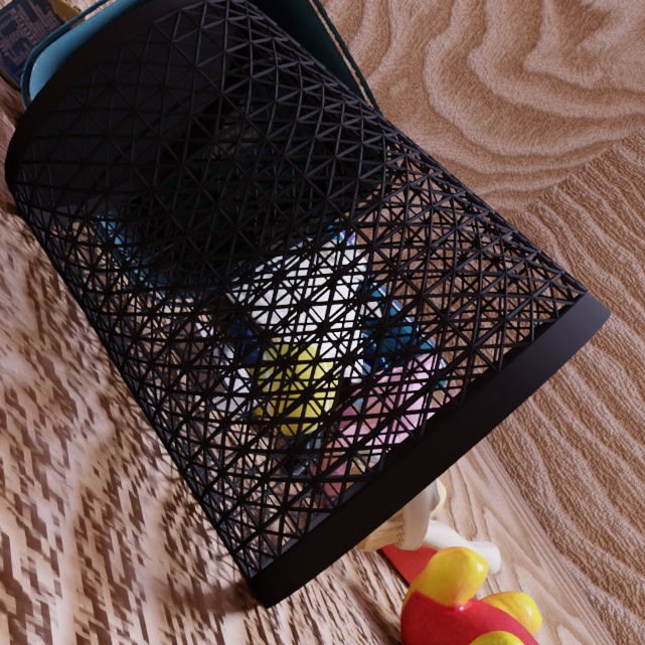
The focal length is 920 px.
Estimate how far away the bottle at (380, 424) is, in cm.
82.8
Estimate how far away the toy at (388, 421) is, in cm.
71.9
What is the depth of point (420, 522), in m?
0.65
